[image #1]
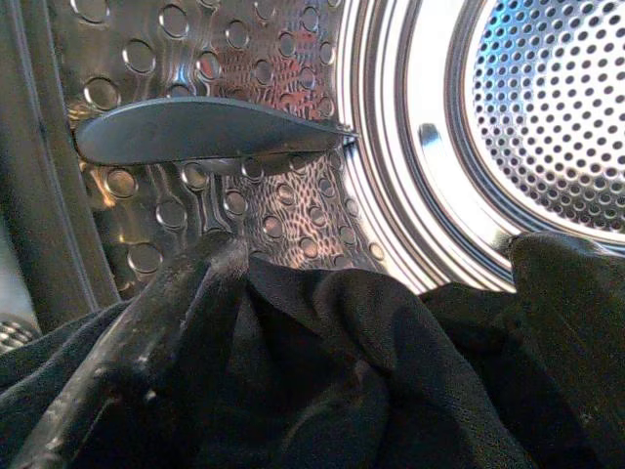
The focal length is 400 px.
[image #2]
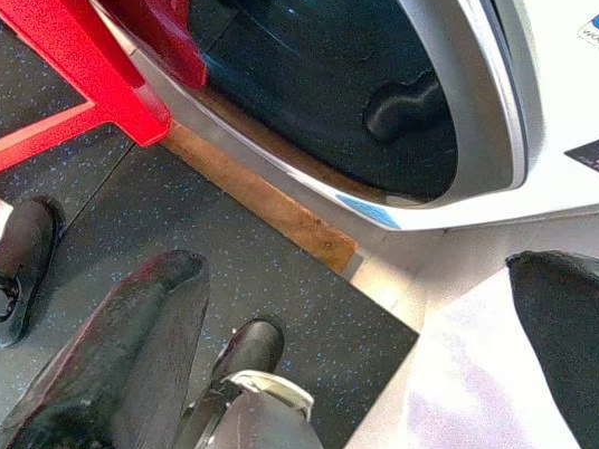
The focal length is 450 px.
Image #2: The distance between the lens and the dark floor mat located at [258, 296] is 65 cm.
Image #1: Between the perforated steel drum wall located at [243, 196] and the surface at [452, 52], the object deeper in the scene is the surface at [452, 52].
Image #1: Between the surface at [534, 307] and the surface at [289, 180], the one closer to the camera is the surface at [534, 307].
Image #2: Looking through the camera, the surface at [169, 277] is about 8 cm away.
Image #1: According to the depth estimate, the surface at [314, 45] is 40 cm from the camera.
